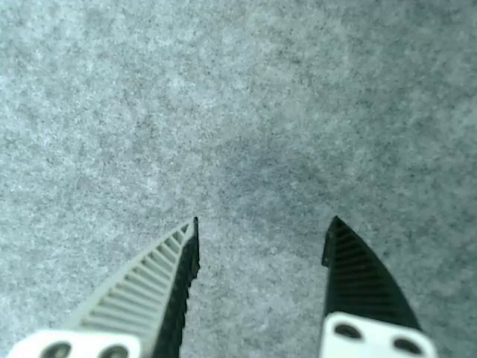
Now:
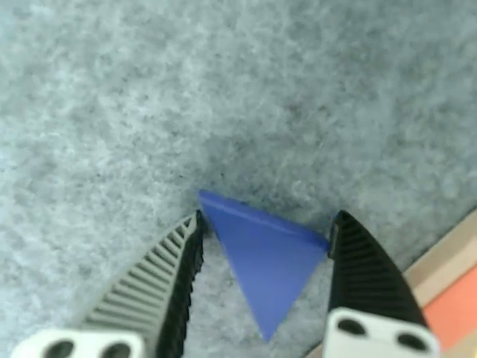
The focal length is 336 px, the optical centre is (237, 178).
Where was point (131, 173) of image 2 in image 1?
[450, 167]
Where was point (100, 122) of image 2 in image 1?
[436, 129]
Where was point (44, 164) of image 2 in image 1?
[389, 159]
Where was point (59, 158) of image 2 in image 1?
[400, 155]
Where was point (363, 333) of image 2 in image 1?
on the gripper
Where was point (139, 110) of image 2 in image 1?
[464, 120]
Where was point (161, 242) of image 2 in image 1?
on the gripper
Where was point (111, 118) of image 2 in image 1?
[444, 126]
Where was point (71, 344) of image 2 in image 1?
on the gripper
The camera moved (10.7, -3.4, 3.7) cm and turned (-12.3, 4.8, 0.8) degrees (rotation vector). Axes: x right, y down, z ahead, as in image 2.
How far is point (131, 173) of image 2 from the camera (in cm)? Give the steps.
Same point in image 1: (450, 167)
Lens distortion: small
Without the rotation = (450, 167) rotated by (12.3, -4.8, -0.8) degrees = (417, 93)
Parallax in x = 417 − 131 = 286 px
Pixels from centre = 417 − 237 = 180 px
Depth = (focal length × move right − pixels from centre × move ahead) / parallax = (336 × 10.7 − 180 × 3.7) / 286 = (3595.2 − 666) / 286 = 2929.2 / 286 = 10.2 cm
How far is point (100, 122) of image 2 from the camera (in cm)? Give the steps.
Same point in image 1: (436, 129)
Lens distortion: small
Without the rotation = (436, 129) rotated by (12.3, -4.8, -0.8) degrees = (408, 53)
Parallax in x = 408 − 100 = 308 px
Pixels from centre = 408 − 237 = 171 px
Depth = (focal length × move right − pixels from centre × move ahead) / parallax = (336 × 10.7 − 171 × 3.7) / 308 = (3595.2 − 632.7) / 308 = 2962.5 / 308 = 9.6 cm
